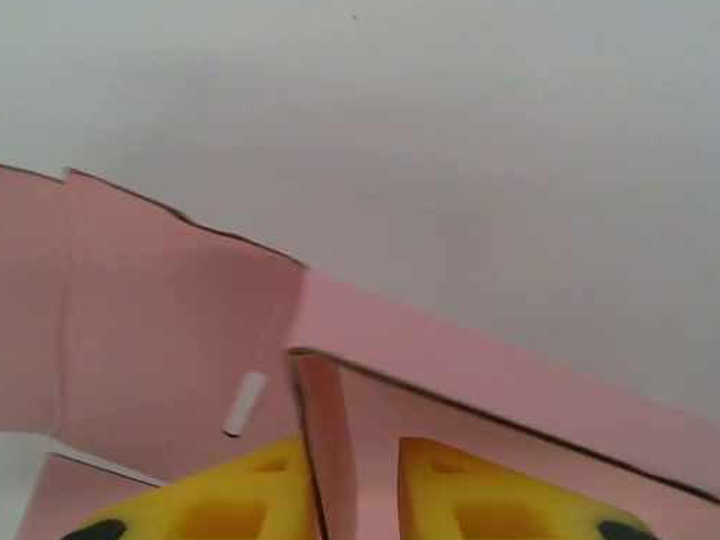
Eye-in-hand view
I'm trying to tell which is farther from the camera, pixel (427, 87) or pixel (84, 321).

Pixel (427, 87).

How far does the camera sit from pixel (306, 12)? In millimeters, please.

Around 263mm.

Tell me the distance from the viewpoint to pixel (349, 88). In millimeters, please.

Around 254mm.

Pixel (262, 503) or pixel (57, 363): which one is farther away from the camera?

Pixel (57, 363).

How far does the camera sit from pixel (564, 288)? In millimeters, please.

Around 239mm.

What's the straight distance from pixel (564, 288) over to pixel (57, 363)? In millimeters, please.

Around 202mm.

